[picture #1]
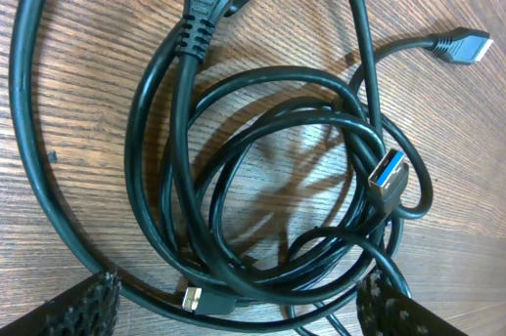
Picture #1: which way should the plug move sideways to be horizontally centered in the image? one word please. Left.
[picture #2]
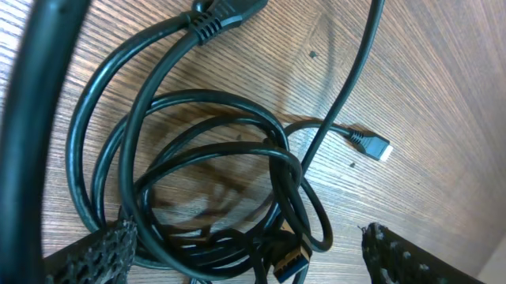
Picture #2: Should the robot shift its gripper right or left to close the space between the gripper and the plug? Right.
